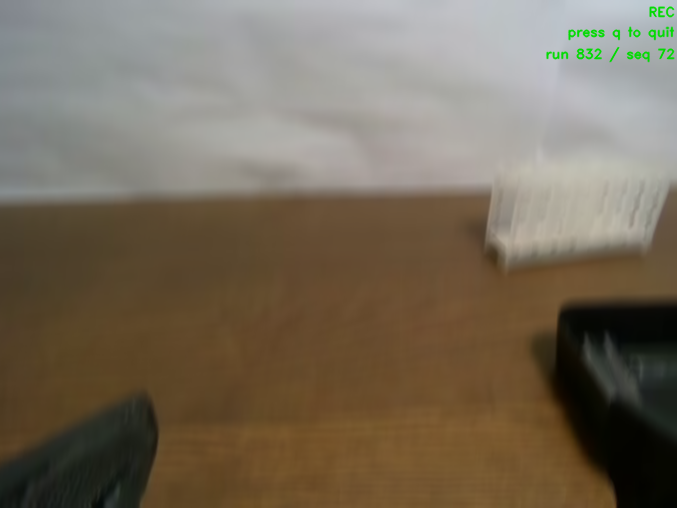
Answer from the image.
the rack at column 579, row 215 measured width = 10 centimetres.
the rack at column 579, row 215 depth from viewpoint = 46 centimetres.
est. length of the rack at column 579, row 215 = 18 centimetres.
